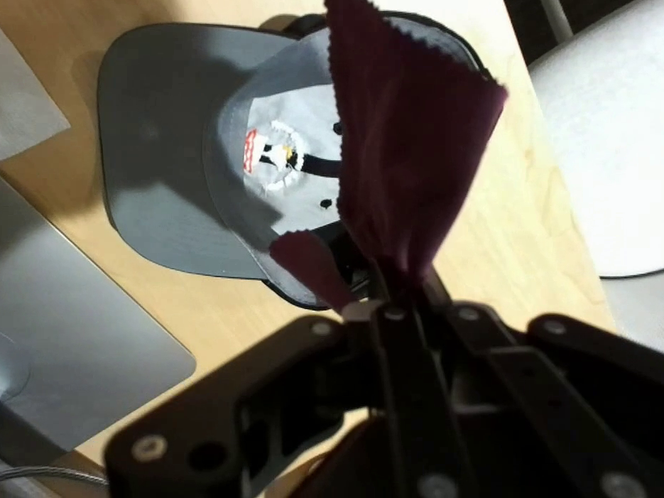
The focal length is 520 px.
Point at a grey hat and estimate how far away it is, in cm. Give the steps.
Pixel: (219, 109)
Endpoints: (215, 275), (221, 26)
Apparent span = √((221 − 215)² + (275 − 26)²) = 249 px
Physical span ≈ 16.4 cm
Depth = focal length × physical span ÷ apparent span = 520 × 16.4 ÷ 249 = 34.2 cm
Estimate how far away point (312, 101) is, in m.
0.36
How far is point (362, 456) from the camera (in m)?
0.09
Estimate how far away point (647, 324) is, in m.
0.80
